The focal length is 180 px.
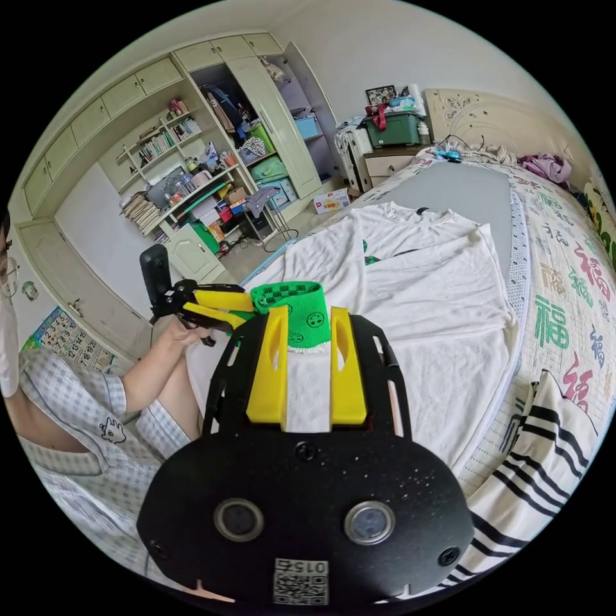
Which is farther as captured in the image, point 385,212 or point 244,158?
point 244,158

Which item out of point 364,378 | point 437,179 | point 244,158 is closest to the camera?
point 364,378

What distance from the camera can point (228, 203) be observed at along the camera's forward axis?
161.2 centimetres

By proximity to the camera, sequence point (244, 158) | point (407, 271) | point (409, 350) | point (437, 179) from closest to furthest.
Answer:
point (409, 350) → point (407, 271) → point (437, 179) → point (244, 158)

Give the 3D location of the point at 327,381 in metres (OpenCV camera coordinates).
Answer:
(0.023, 0.091, 0.226)

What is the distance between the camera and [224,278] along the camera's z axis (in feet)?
5.578

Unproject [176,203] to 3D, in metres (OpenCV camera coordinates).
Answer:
(-1.274, -1.037, 1.268)

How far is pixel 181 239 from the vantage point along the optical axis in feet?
4.509

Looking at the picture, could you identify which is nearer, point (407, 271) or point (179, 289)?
point (179, 289)

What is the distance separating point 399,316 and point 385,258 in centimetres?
14.2

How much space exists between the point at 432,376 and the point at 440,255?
227 millimetres

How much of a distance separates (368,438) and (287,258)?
0.470 meters

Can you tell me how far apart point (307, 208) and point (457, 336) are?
2.158 m

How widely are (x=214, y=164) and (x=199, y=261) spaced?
1043 millimetres

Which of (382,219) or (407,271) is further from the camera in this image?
(382,219)

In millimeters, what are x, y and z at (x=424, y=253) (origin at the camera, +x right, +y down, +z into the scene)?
(214, -108, 289)

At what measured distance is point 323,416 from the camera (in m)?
0.197

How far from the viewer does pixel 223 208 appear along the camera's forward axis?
1.702m

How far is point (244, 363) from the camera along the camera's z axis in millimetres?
78

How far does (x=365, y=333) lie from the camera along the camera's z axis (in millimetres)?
93

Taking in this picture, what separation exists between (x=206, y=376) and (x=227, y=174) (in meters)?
1.915

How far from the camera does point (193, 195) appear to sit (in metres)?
1.295

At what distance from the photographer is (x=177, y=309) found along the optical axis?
196mm
